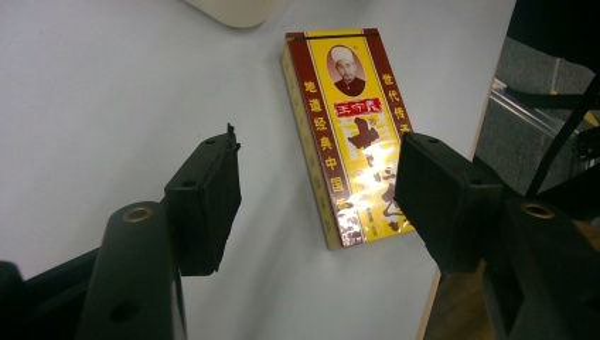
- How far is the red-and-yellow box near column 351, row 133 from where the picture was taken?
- The red-and-yellow box near column 351, row 133 sits about 0.160m away.
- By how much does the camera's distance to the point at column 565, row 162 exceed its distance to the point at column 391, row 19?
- The point at column 565, row 162 sits 0.878m further back.
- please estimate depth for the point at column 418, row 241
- The depth is 0.177m.
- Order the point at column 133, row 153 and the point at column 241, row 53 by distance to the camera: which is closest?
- Should be the point at column 133, row 153.
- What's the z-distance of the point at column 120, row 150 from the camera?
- Somewhere near 0.155m.
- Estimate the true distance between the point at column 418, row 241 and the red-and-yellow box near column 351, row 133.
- approx 0.075m
